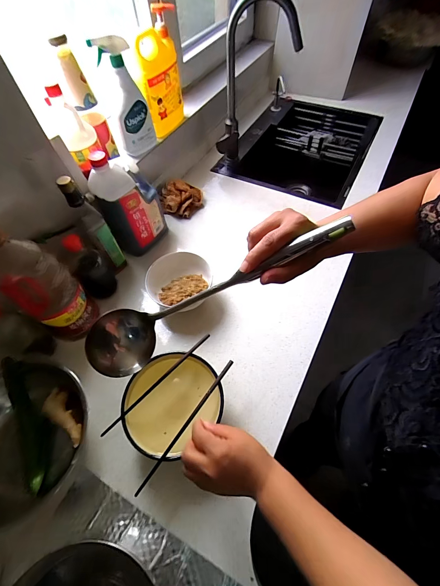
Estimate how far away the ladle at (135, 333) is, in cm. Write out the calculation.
Edge pixels: (104, 376), (349, 215)
True size ~ 35.7 cm
Apparent size = sqrt((349 - 104)**2 + (376 - 215)**2) = 293 px
Focal length ~ 280 px
Depth = focal length * true size / apparent size = 280 * 35.7 / 293 = 34.1 cm
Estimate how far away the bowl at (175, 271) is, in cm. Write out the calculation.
Edge pixels: (146, 291), (207, 262)
True size ~ 16.3 cm
Apparent size = sqrt((207 - 146)**2 + (291 - 262)**2) = 68 px
Depth = focal length * true size / apparent size = 280 * 16.3 / 68 = 67.1 cm
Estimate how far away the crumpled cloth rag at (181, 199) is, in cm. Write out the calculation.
Edge pixels: (159, 199), (203, 199)
True size ~ 13.6 cm
Apparent size = 203 - 159 = 44 px
Depth = focal length * true size / apparent size = 280 * 13.6 / 44 = 86.5 cm
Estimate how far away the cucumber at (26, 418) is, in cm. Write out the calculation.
Edge pixels: (9, 357), (38, 495)
True size ~ 26.3 cm
Apparent size = sqrt((38 - 9)**2 + (495 - 357)**2) = 141 px
Depth = focal length * true size / apparent size = 280 * 26.3 / 141 = 52.2 cm
